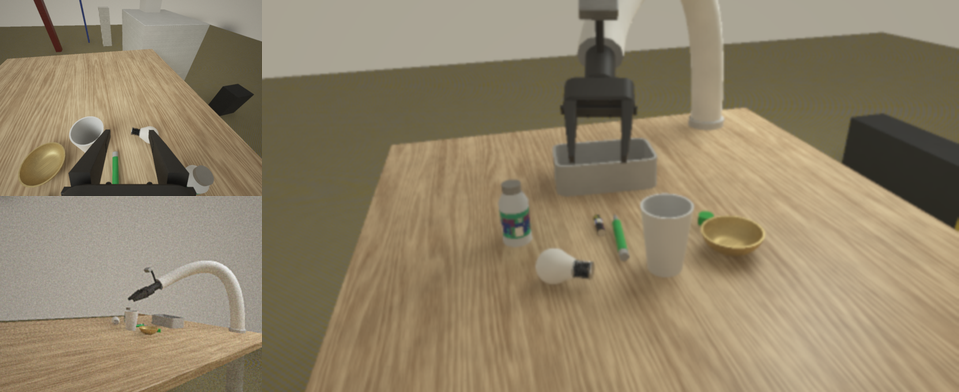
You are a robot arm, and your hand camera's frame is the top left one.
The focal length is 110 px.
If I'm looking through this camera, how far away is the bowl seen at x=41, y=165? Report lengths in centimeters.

28.4 cm

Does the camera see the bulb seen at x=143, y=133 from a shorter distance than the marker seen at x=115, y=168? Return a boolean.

False

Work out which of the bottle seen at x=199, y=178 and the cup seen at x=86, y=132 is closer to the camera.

The bottle

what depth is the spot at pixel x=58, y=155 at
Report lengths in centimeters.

30.0 cm

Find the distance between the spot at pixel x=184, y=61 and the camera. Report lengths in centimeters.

112.3 cm

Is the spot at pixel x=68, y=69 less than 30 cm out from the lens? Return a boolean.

False

